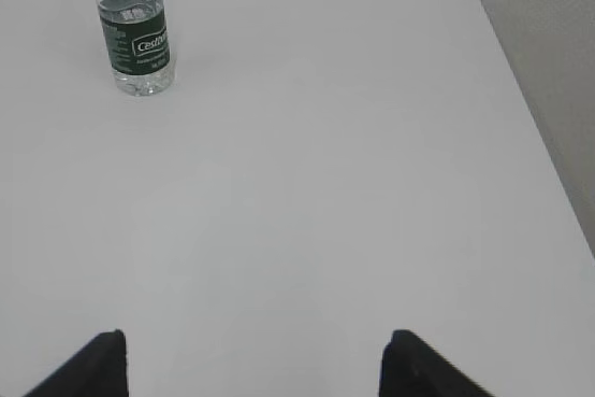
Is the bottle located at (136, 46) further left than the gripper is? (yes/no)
Yes
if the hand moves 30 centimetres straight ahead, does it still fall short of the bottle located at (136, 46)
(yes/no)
Yes
